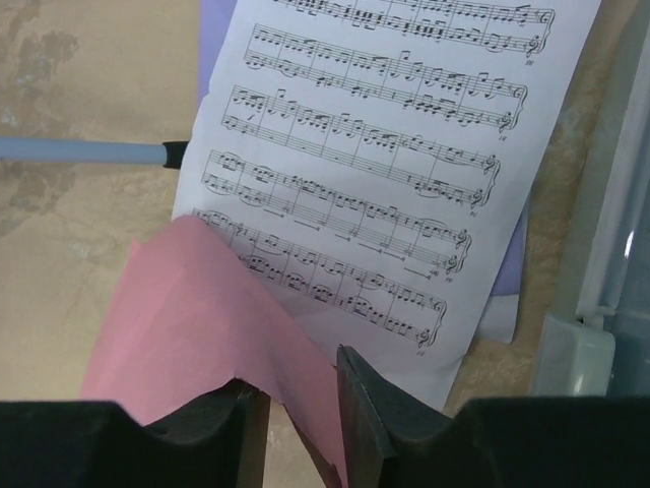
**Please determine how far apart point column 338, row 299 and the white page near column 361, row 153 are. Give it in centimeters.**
Roughly 9.2 centimeters in a straight line.

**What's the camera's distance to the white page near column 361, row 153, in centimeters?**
It's 27.6 centimeters away.

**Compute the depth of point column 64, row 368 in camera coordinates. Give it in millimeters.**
335 millimeters.

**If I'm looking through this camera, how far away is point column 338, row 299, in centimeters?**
I'd estimate 27.5 centimeters.

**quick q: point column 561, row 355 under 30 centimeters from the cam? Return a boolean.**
True

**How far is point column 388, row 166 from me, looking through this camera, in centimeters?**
Around 27.2 centimeters.

